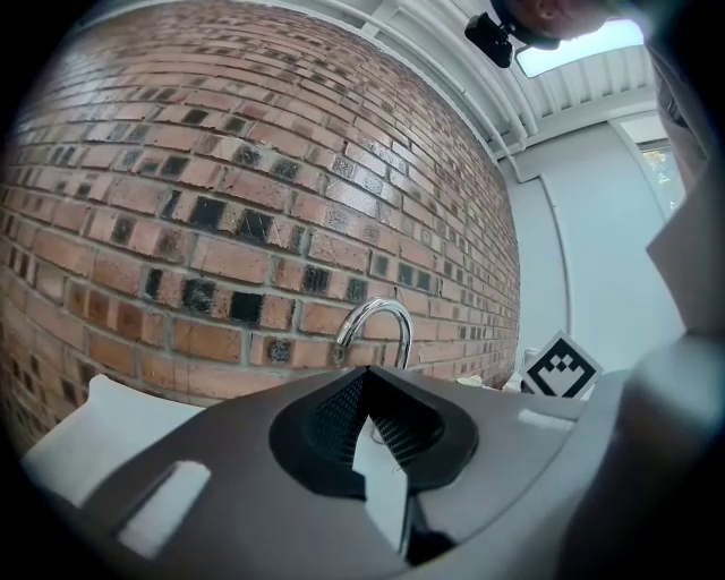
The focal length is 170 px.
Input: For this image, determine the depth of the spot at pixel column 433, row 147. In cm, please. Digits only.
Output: 51.0
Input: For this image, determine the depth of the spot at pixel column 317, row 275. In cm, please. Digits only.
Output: 28.1
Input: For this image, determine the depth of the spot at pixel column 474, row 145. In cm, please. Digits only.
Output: 82.5
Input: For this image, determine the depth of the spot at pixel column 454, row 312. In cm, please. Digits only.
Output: 49.9
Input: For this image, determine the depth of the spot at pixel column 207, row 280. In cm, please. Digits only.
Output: 19.2
